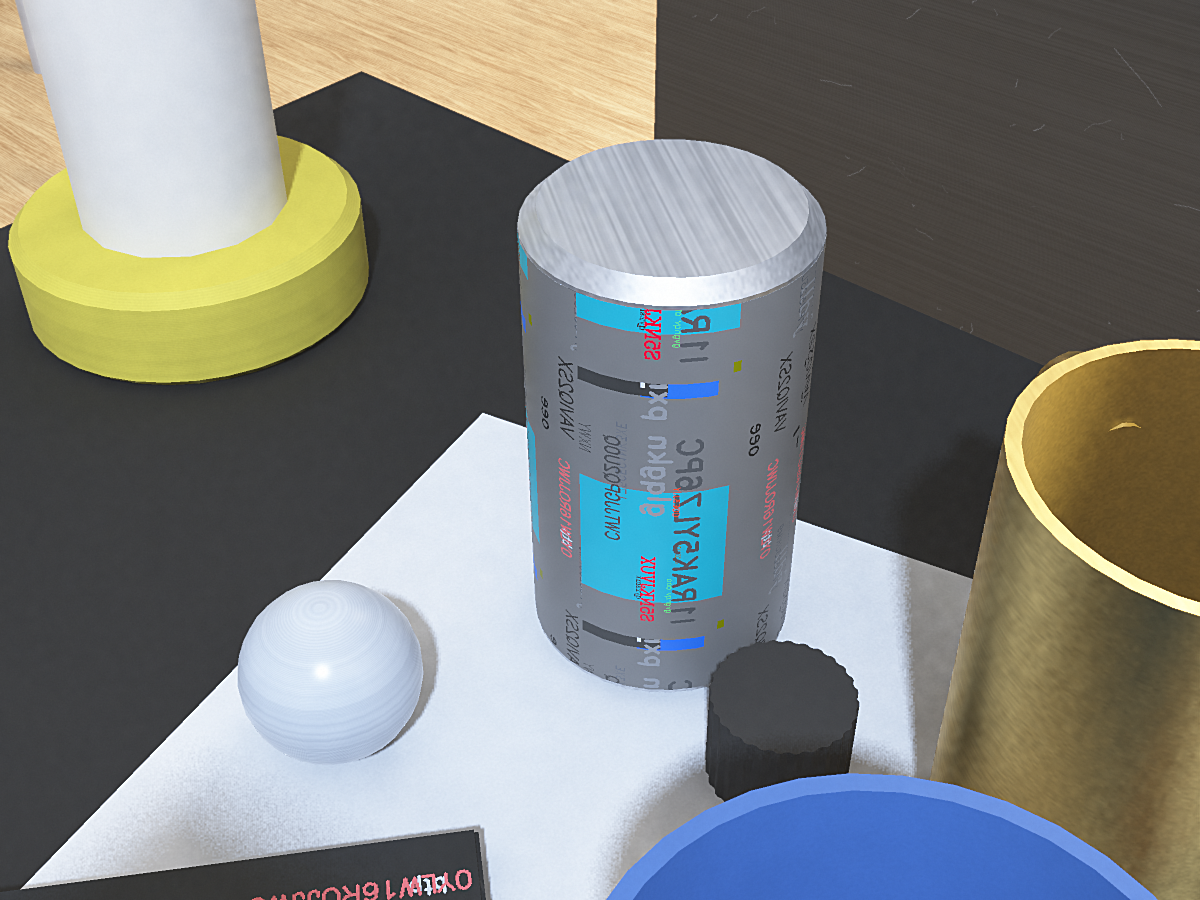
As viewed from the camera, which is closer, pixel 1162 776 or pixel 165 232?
pixel 1162 776

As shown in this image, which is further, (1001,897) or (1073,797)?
(1073,797)

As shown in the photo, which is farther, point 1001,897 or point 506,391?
point 506,391

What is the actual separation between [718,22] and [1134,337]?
0.271 meters

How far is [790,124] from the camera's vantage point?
2.562 ft

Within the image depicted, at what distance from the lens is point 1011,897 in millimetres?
210

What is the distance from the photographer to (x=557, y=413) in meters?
0.320

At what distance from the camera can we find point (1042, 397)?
0.275 meters

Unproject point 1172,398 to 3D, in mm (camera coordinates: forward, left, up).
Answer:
(291, -114, 10)

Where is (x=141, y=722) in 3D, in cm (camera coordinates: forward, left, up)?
(36.2, 11.3, -6.7)

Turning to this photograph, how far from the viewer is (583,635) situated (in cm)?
35.8

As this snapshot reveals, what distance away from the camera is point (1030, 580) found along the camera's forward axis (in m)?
0.253

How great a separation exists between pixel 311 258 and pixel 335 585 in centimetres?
15.9

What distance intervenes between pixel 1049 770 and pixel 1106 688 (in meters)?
0.027

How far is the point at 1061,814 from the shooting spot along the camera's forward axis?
27.0cm

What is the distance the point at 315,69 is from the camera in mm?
2068

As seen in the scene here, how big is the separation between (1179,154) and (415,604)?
42.8 cm
